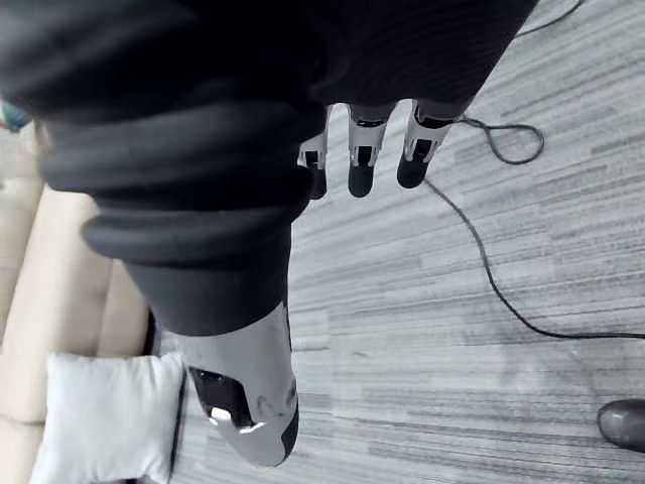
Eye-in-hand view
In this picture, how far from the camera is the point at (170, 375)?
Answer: Around 117.6 centimeters.
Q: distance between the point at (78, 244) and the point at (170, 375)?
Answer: Around 66.0 centimeters.
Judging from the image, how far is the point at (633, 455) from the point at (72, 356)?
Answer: Around 154.1 centimeters.
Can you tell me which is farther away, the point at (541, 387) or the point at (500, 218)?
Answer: The point at (500, 218).
